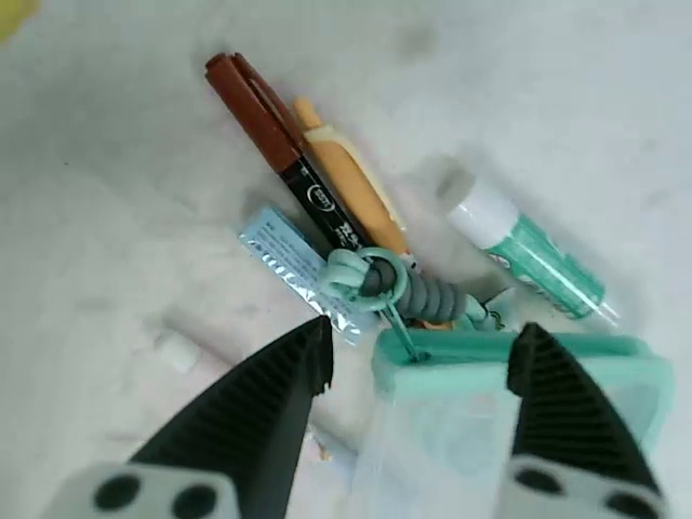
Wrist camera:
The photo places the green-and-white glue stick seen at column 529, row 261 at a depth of 18.5 centimeters.
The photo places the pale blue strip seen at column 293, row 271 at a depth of 17.4 centimeters.
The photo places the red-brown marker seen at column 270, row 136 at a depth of 16.7 centimeters.
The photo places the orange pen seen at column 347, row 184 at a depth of 17.6 centimeters.
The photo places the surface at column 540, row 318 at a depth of 20.9 centimeters.
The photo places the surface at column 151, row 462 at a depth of 8.1 centimeters.
